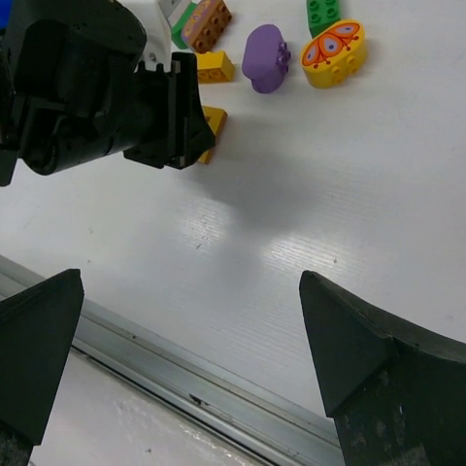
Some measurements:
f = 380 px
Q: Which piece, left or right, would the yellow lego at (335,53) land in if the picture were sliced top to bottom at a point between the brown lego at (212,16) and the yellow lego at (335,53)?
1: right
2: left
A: 1
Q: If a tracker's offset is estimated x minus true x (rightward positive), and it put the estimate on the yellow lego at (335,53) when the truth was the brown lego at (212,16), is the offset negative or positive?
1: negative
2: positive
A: 2
